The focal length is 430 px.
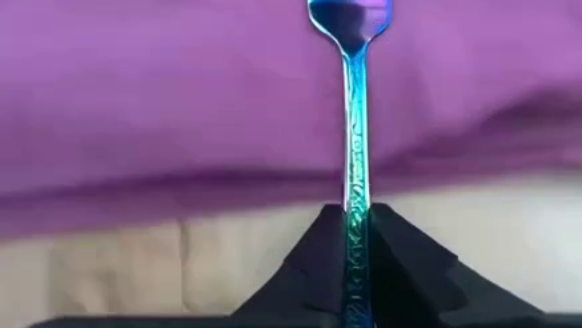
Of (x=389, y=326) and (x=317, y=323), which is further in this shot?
(x=389, y=326)

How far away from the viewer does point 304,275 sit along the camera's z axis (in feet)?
0.23

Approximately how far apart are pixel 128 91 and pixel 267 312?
0.229ft

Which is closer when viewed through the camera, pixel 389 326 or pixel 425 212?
pixel 389 326

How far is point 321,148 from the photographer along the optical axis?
0.343 ft

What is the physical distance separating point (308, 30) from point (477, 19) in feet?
0.15

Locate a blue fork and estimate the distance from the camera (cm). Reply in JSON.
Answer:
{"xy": [348, 66], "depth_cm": 10.8}

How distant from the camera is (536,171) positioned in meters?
0.11

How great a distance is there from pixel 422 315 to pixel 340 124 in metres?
0.06

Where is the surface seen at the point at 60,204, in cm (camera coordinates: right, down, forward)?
(-5.7, 1.0, 10.9)

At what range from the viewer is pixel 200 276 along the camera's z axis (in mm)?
104

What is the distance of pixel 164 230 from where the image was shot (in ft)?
0.35

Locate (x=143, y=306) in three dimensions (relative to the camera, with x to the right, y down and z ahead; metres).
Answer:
(-0.034, 0.033, 0.103)

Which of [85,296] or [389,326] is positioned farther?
[85,296]

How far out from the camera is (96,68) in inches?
4.18

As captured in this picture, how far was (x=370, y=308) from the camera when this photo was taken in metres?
0.09

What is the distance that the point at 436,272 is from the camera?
6.9 cm
